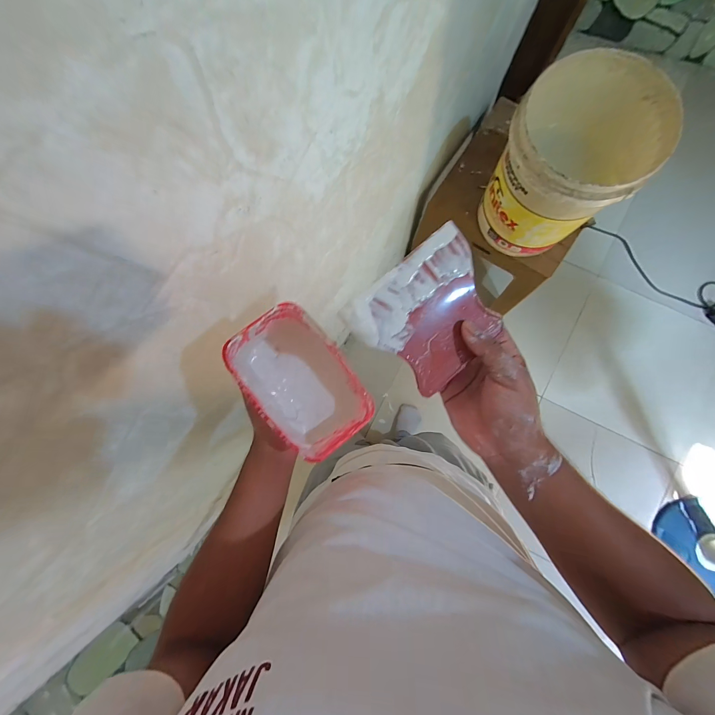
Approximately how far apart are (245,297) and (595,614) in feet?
1.852

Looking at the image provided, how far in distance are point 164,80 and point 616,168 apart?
955mm

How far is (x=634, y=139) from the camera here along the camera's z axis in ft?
2.314

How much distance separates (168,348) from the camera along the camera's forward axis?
0.426 meters

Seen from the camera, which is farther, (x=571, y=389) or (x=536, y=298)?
(x=536, y=298)

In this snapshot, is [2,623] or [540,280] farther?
[540,280]

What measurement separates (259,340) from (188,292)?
0.347 ft

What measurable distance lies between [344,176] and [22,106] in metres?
0.434

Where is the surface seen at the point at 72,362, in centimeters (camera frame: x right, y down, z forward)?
(-27.9, 0.5, 31.1)

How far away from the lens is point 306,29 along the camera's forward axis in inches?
12.02

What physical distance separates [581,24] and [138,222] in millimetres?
2103

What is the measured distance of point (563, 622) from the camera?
205 millimetres

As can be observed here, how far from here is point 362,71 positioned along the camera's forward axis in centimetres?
41.7

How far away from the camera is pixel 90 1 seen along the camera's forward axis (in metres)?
0.176

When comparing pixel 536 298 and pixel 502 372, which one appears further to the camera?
pixel 536 298

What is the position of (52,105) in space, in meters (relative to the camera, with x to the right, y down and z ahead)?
(-0.180, -0.149, 0.188)

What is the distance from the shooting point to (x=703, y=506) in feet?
4.381

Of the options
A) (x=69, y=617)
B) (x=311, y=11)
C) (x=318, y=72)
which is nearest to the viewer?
(x=311, y=11)

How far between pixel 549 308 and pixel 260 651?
1810mm

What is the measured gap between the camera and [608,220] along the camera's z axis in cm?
140.5

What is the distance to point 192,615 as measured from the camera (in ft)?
1.061

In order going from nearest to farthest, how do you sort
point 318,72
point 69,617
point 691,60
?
point 318,72 < point 69,617 < point 691,60

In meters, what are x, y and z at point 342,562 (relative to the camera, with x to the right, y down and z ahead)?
(-0.013, 0.181, 0.279)
